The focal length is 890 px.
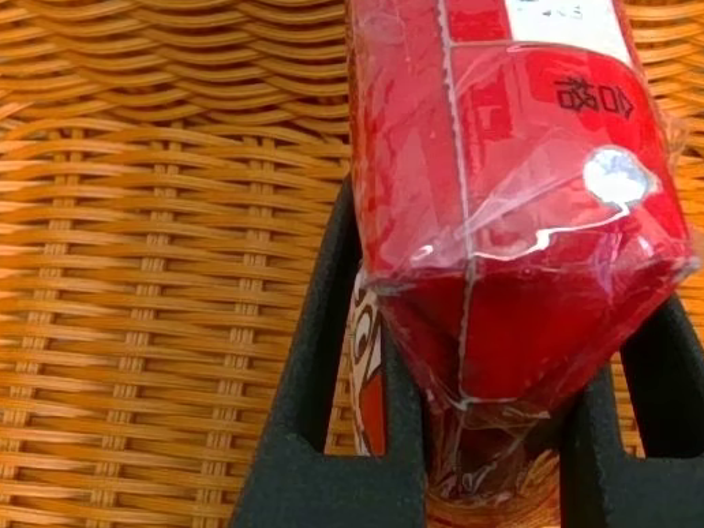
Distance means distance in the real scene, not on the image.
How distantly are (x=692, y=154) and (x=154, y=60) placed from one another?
13.2cm

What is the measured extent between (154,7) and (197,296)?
68 millimetres

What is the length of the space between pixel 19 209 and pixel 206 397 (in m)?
0.069

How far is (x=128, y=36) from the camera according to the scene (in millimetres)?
203

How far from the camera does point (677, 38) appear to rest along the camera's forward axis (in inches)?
7.31

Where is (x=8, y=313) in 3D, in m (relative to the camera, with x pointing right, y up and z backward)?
(-0.084, -0.012, -0.221)

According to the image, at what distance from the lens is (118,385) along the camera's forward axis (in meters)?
0.214

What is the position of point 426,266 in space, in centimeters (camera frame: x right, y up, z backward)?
(0.6, 0.0, -7.1)

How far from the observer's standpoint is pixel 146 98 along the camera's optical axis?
220mm

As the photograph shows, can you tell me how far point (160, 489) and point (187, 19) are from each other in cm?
10.7

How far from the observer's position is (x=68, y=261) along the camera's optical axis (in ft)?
0.727

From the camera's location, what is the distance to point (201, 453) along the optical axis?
0.209 meters

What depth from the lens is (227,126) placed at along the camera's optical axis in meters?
0.226

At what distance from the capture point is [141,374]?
0.702 ft

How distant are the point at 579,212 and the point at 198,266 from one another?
159 mm

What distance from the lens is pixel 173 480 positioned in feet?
0.684

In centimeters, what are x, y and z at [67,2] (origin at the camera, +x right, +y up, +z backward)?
(-6.2, 5.7, -19.4)

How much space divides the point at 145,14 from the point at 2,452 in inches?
4.24
